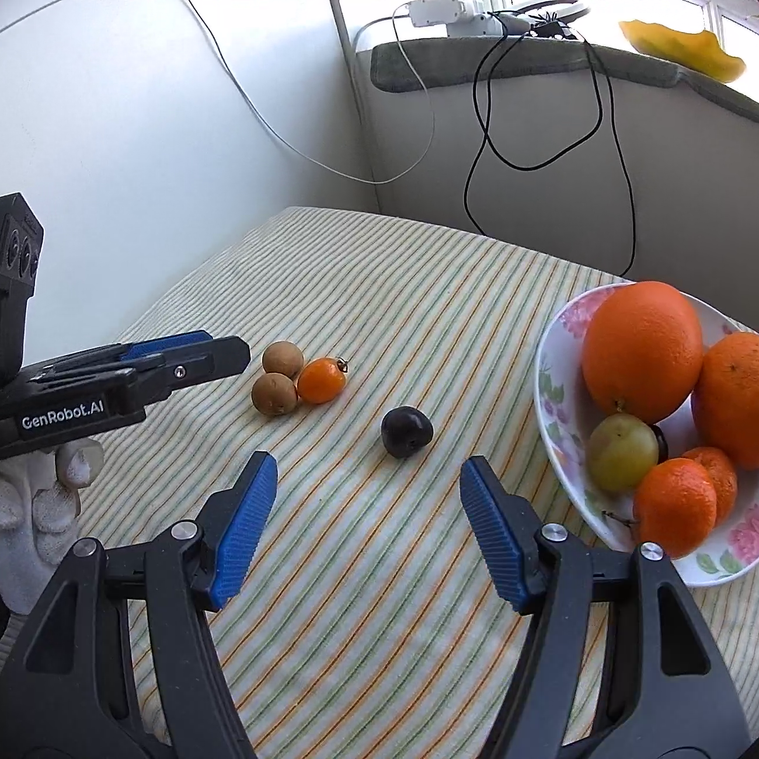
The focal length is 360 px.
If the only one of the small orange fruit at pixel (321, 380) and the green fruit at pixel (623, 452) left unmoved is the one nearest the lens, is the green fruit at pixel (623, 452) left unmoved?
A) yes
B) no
A
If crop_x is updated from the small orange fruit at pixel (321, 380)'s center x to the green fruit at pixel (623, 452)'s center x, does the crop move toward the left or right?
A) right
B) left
A
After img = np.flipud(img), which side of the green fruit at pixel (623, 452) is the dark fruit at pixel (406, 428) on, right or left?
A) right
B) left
B
